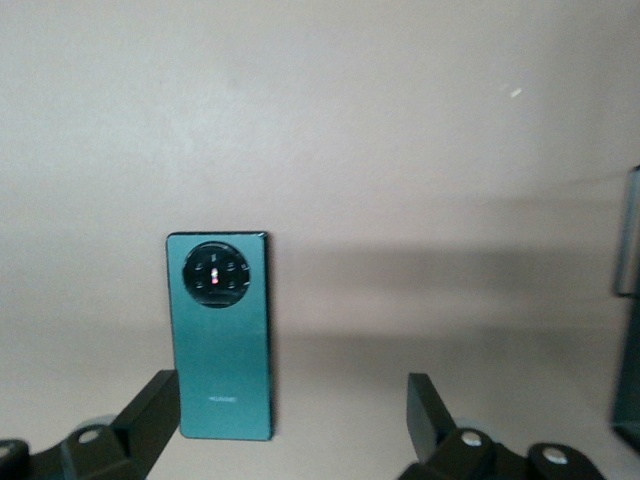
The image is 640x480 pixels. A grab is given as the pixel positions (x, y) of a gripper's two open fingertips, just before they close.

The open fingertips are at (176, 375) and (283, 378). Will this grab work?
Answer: Yes

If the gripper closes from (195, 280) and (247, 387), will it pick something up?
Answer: No

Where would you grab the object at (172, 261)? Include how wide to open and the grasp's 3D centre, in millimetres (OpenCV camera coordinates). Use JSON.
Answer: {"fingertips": [[162, 337], [282, 339]], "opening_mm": 90, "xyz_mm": [-74, 71, 285]}

